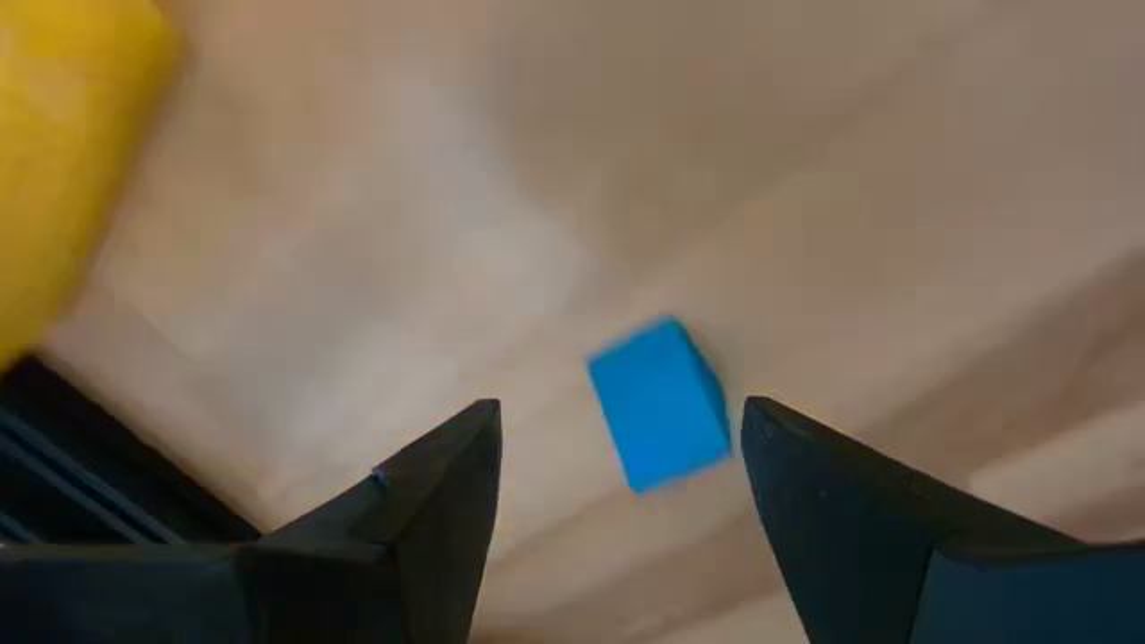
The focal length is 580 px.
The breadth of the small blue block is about 3.3 cm.
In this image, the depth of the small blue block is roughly 15.9 cm.
